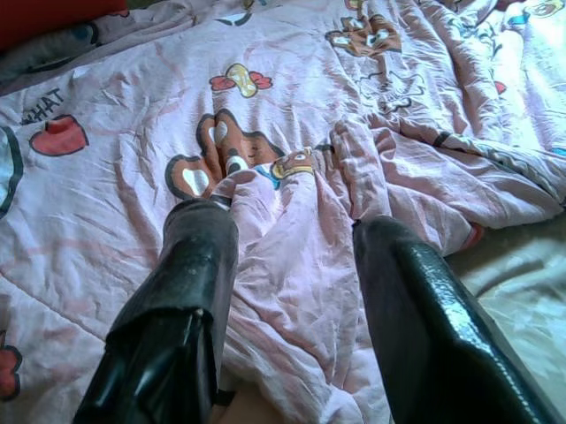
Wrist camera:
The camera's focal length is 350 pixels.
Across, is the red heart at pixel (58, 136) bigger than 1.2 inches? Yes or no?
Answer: yes
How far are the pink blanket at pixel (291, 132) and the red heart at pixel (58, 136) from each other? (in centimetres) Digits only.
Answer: 30.4
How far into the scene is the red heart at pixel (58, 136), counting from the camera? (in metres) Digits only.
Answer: 0.445
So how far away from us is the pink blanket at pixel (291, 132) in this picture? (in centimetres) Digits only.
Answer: 51.0
